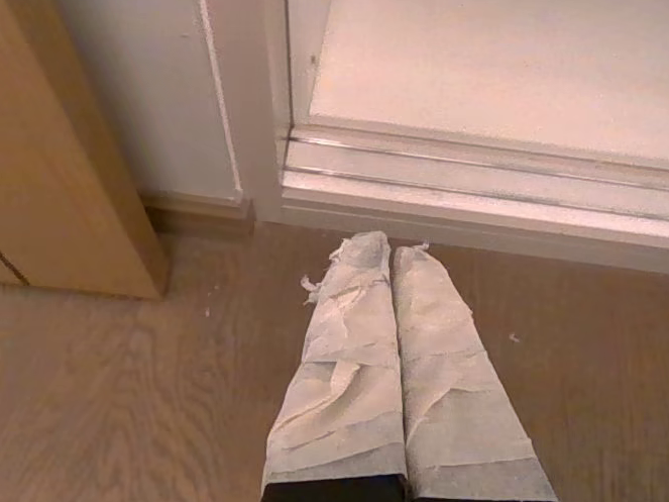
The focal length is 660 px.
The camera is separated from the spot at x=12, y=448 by 67.7 centimeters.
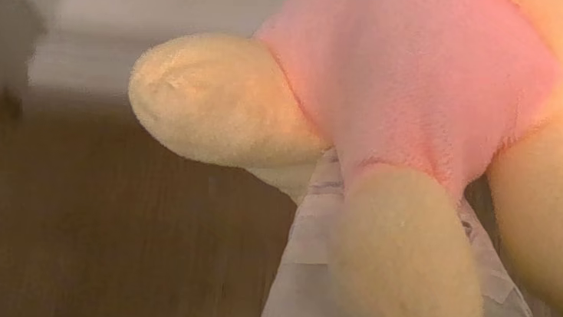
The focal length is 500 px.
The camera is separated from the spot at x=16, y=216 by 75.4 centimeters.
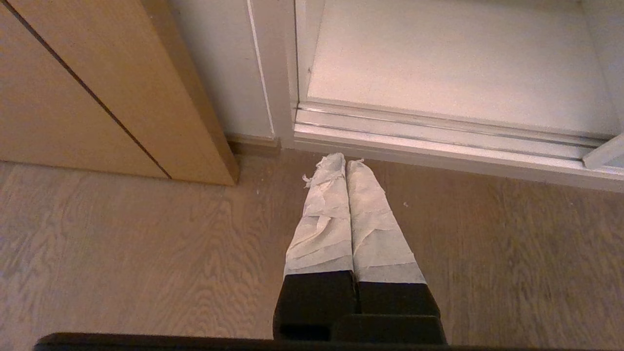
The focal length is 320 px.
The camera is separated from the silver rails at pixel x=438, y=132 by 75.5 centimeters.
